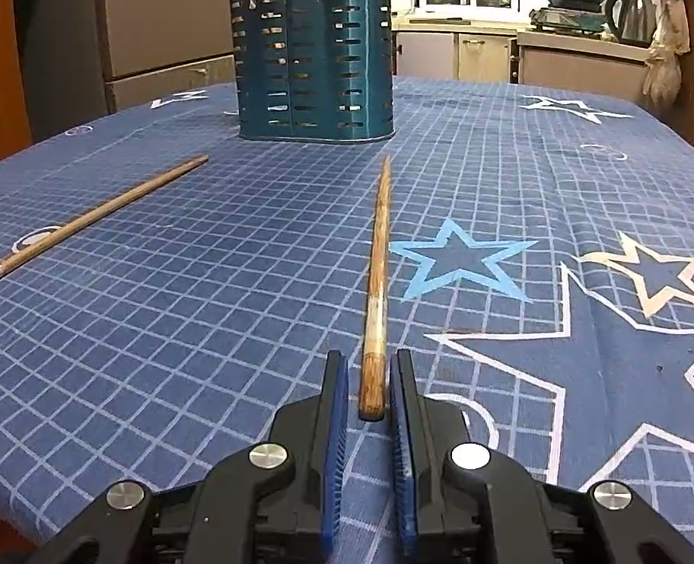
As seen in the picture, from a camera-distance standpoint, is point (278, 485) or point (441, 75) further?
point (441, 75)

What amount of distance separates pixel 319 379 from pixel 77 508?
3.18 inches

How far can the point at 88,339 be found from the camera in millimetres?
160

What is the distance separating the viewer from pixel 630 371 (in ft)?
0.425

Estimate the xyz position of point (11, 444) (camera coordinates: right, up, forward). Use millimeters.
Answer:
(-103, -52, 110)

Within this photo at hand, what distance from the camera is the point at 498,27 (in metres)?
2.584

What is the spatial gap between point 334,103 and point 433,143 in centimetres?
8.7

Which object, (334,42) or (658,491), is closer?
(658,491)

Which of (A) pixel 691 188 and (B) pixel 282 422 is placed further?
(A) pixel 691 188

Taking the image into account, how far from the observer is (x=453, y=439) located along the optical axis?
91mm

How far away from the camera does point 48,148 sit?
0.481 meters

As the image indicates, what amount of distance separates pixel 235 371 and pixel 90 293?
0.092m

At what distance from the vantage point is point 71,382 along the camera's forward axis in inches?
5.45

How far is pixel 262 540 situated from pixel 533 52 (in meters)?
1.611

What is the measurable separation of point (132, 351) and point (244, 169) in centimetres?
20.4

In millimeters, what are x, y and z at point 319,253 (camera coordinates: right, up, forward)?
(-12, 13, 211)

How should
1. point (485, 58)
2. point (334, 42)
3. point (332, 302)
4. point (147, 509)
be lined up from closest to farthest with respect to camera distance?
point (147, 509)
point (332, 302)
point (334, 42)
point (485, 58)

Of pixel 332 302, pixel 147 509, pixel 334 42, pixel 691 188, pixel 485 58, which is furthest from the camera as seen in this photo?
pixel 485 58

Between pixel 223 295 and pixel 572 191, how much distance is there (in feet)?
0.701

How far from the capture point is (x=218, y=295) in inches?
7.25

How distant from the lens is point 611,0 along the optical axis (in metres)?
1.237

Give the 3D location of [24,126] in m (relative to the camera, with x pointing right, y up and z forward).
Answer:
(-0.763, 0.345, 0.869)

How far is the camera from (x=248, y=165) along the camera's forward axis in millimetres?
336
